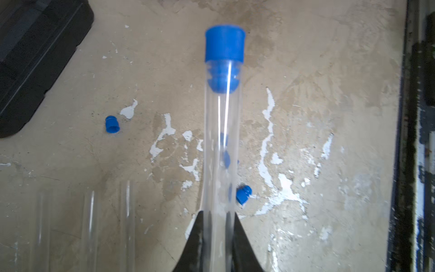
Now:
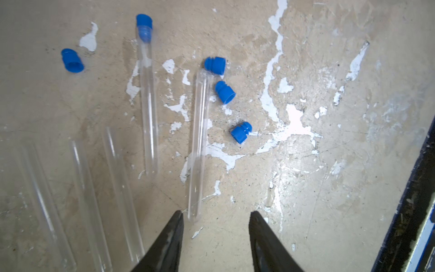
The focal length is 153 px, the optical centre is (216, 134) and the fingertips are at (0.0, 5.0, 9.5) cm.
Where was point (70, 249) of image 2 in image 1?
out of view
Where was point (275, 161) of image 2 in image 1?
[272, 223]
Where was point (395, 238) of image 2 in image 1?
out of view
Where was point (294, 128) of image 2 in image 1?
[286, 194]
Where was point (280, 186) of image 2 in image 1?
[277, 250]
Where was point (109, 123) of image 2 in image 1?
[128, 177]
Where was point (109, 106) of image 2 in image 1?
[132, 162]
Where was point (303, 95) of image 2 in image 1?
[291, 167]
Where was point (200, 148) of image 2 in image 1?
[211, 208]
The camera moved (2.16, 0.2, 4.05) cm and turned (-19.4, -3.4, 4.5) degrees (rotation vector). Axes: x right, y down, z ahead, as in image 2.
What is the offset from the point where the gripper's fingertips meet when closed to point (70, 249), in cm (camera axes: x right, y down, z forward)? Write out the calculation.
Same point in image 1: out of view, so can't triangulate
Estimated depth ≈ 18.2 cm
Right of the camera ≈ -17.6 cm
Down from the camera ≈ 13.0 cm
Offset = (right, down, depth) - fingertips = (-17.6, 13.0, 18.2) - (0.0, 5.0, 9.5) = (-17.6, 8.0, 8.7) cm
Would the fingertips close on that exact spot? no
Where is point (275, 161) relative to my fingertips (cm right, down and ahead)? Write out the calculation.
Same point in image 1: (272, 223)
Lens distortion: small
Corrected for the turn = (272, 223) rotated by (19.4, 3.4, -4.5) degrees = (280, 160)
Disparity in x = 280 - 275 = 5 px, too small to triangulate
Estimated depth ≈ 16.7 cm
Right of the camera ≈ 6.4 cm
Down from the camera ≈ 2.7 cm
Offset = (right, down, depth) - fingertips = (6.4, 2.7, 16.7) - (0.0, 5.0, 9.5) = (6.4, -2.3, 7.2) cm
Would the fingertips close on that exact spot? no
